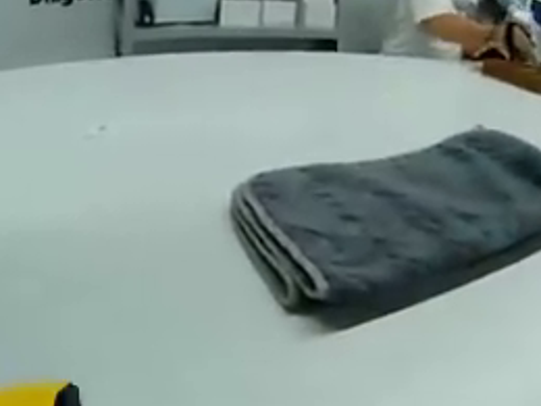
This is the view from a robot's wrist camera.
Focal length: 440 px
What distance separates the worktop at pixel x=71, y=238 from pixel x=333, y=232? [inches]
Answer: 8.0
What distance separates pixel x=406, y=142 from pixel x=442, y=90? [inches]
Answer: 18.3
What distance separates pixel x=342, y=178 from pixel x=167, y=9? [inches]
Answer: 88.0
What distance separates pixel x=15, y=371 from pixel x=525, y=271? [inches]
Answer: 14.4
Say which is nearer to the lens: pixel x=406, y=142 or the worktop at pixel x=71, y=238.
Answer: worktop at pixel x=71, y=238
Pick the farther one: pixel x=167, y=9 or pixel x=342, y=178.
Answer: pixel x=167, y=9
